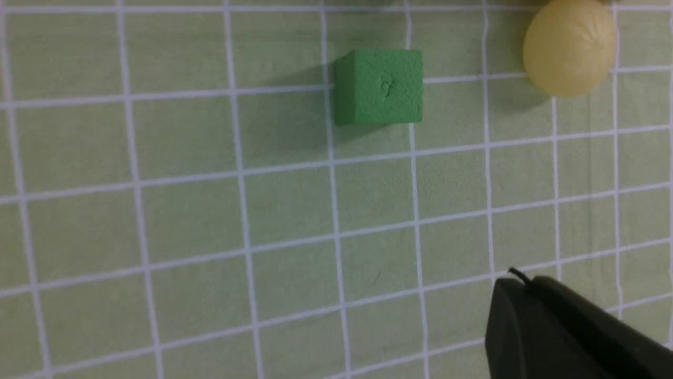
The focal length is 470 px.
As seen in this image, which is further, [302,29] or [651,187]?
[651,187]

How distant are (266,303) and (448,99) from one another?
5.88 inches

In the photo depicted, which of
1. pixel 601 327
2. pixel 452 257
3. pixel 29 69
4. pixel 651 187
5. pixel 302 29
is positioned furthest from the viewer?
pixel 651 187

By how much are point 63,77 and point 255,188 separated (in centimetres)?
9.8

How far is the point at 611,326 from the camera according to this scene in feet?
0.311

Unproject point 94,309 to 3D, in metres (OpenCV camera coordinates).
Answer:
(-0.114, 0.053, 0.223)

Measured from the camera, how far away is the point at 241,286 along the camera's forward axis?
0.242 metres

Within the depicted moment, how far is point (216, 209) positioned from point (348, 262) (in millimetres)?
76

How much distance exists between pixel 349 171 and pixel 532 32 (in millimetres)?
127

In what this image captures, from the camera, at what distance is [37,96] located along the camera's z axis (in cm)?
21.0

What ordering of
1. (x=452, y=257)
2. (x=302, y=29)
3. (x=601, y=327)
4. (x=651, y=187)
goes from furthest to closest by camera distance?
1. (x=651, y=187)
2. (x=452, y=257)
3. (x=302, y=29)
4. (x=601, y=327)

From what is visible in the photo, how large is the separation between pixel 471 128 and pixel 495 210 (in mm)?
51

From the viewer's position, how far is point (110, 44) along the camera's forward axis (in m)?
0.217

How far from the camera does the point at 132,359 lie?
0.753ft

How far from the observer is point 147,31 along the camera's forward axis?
22.1 centimetres

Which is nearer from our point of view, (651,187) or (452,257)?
(452,257)

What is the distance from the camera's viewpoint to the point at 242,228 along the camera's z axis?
240 millimetres

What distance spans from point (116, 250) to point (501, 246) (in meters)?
0.210

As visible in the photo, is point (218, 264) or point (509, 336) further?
point (218, 264)

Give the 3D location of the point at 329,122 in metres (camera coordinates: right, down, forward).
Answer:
(-0.005, -0.038, 0.248)

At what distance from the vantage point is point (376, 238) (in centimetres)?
26.1

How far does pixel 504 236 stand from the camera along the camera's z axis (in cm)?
28.5

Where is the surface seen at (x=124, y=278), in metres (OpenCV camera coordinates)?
(-0.101, 0.039, 0.225)
